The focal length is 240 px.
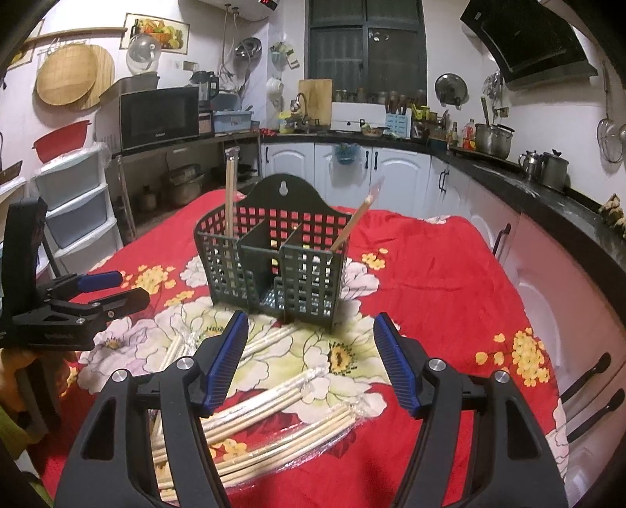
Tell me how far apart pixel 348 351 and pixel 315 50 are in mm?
2638

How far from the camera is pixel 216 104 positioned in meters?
1.322

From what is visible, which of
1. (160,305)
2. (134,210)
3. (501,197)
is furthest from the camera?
(134,210)

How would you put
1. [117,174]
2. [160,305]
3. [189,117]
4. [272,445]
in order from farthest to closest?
[189,117] → [117,174] → [160,305] → [272,445]

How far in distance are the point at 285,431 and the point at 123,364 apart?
20.4 centimetres

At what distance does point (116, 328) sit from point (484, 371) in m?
0.465

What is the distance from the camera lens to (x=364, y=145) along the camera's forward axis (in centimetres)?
147.8

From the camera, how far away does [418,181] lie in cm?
146.7

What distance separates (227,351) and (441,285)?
337mm

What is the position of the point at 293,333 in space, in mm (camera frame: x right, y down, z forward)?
(-20, 89, 266)

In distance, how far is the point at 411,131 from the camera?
1.730 metres

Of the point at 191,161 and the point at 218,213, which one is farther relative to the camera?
the point at 191,161

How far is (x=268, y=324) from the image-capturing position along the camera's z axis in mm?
280

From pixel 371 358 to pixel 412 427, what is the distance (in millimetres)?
89

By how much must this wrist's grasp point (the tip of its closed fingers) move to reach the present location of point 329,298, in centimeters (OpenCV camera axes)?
(1.9, 0.9, 12.7)

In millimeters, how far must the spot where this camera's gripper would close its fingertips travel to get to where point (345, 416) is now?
120

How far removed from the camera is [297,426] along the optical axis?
17.0cm

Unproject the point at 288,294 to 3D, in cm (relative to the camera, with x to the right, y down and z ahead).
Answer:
(-2.6, 4.3, 26.9)

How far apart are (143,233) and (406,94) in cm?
222.6

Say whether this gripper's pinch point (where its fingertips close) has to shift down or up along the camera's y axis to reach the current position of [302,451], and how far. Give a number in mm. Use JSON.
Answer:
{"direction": "down", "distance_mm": 121}

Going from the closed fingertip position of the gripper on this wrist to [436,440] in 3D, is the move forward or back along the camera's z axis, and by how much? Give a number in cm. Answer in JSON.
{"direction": "back", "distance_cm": 8.8}

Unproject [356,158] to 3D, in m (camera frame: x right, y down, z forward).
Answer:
(0.313, -0.671, 1.538)

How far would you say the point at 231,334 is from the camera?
9.5 cm

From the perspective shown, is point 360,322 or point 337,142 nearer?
point 360,322

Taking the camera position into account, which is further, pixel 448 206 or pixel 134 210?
pixel 134 210

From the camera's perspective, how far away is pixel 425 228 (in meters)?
0.504

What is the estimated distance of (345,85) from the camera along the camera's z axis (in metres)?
1.842
